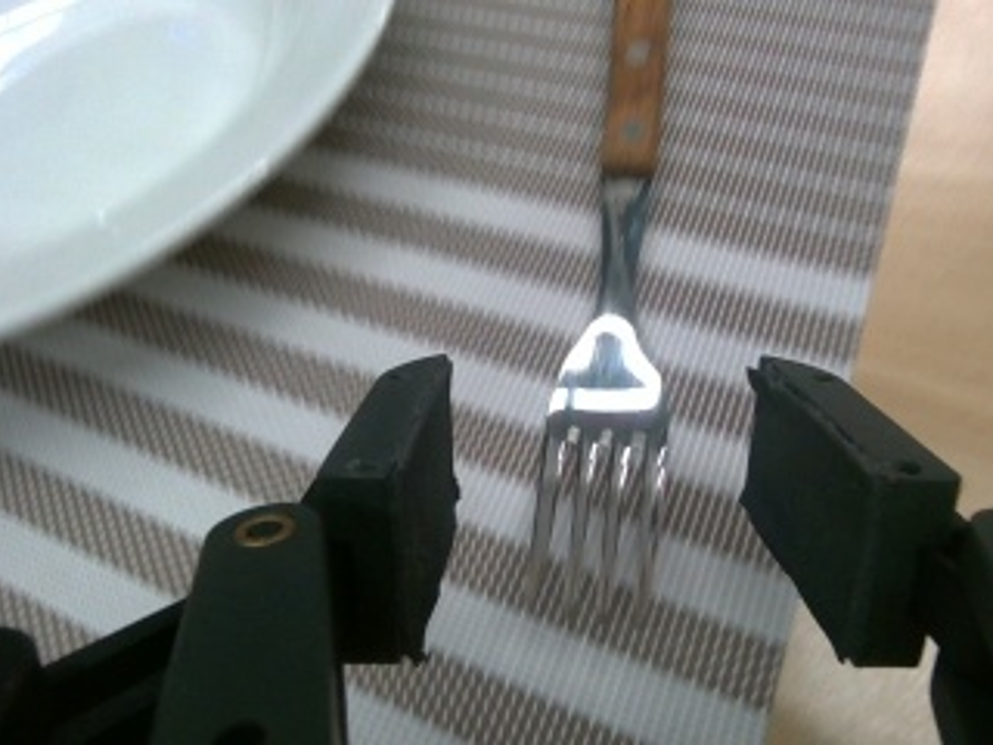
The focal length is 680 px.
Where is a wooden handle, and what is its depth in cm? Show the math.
Position in the image: (640, 41)
Edges: (611, 86), (663, 90)
Apparent span = √((663 - 611)² + (90 - 86)²) = 52 px
True span ≈ 1.3 cm
Depth = focal length × true span / apparent span = 680 × 1.3 / 52 = 17.0 cm
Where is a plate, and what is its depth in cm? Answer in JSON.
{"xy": [94, 116], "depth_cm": 19.2}
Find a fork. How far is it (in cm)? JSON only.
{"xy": [606, 411], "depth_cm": 13.7}
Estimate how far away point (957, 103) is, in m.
0.164
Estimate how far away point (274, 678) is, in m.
0.049
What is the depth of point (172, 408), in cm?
15.0
